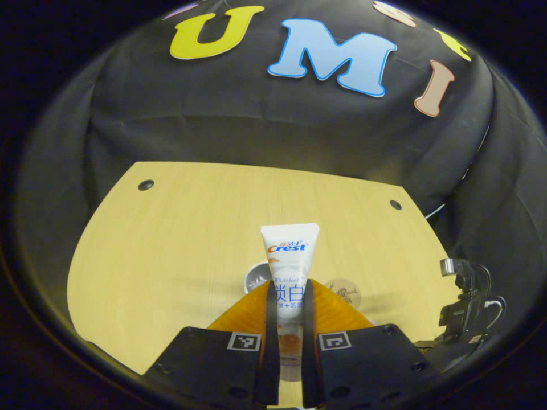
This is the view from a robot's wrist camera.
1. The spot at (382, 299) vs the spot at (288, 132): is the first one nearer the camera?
Yes.
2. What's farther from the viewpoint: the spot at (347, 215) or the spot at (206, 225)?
spot at (347, 215)
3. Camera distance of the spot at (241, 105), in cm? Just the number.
51.7
